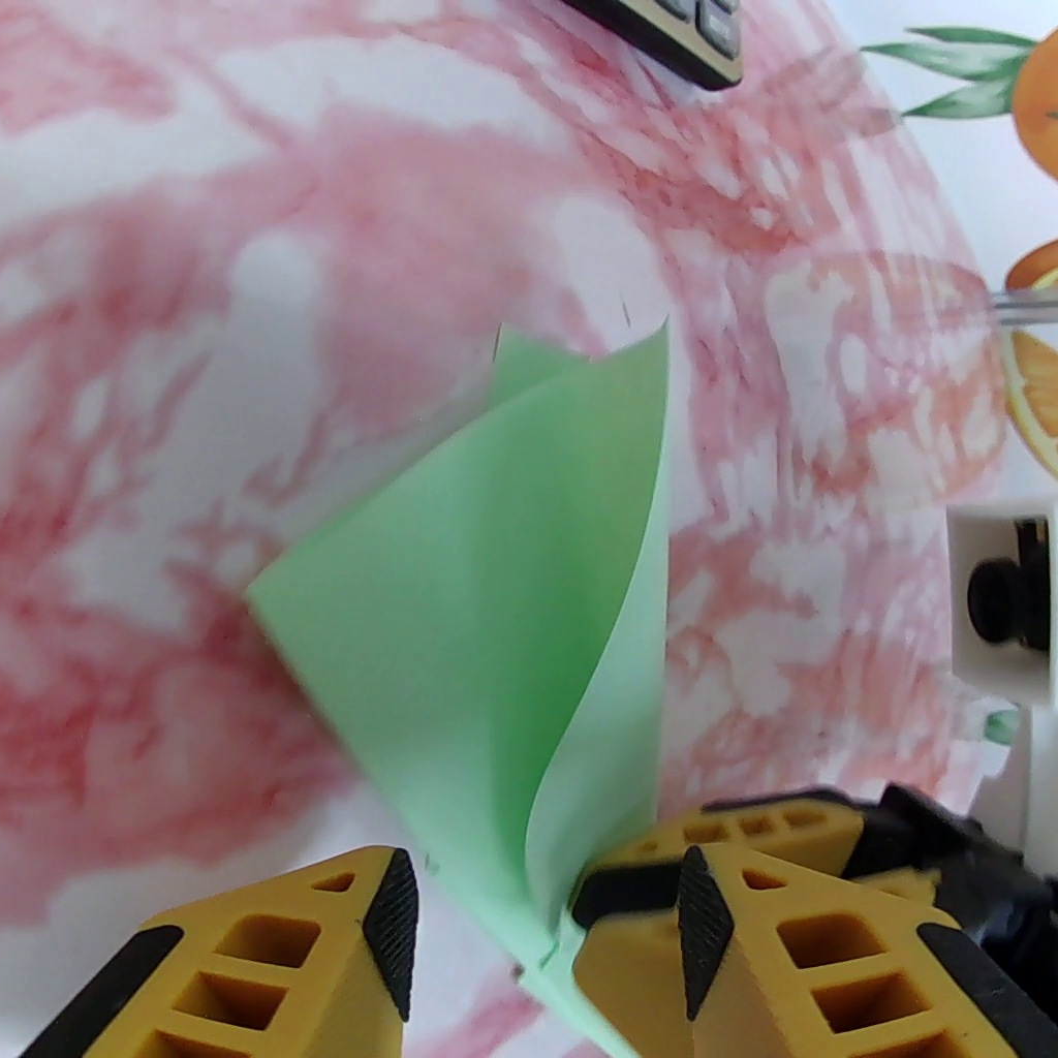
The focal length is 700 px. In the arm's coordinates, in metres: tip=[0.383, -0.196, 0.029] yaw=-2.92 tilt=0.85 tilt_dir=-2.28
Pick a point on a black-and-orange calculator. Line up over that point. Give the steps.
Black-and-orange calculator: at (691, 37)
Spot straight below the gripper: (411, 808)
Error right in the picture: about 0.067 m
Error up in the picture: about 0.173 m
Picture right, in the arm's axes = (cos(yaw), sin(yaw)) = (cos(-2.92), sin(-2.92)) = (-0.976, -0.220)
Picture up, in the arm's axes = (-sin(yaw), cos(yaw)) = (0.220, -0.976)
Move = error right * picture right + error up * picture up = 0.067 * (-0.976, -0.220) + 0.173 * (0.220, -0.976) = (-0.027, -0.184) m
Goal = tip + move = (0.383, -0.196) + (-0.027, -0.184) = (0.356, -0.380) m
Distance to move = sqrt((-0.027)^2 + (-0.184)^2) = 0.186 m
Already lined up (within 0.02 m)? 0.186 >= 0.02, so no
